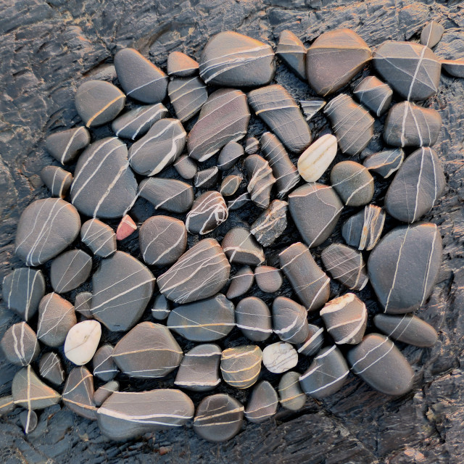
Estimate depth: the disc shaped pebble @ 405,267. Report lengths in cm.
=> 64.5cm from the camera.
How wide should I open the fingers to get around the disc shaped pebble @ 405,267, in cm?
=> Approximately 8.2cm.
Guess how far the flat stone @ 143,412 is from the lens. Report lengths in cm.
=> I'd say 63.8cm.
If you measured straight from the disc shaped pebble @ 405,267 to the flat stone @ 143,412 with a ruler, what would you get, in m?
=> Just about 0.348m.
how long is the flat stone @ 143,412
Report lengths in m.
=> I'd guess 0.112m.
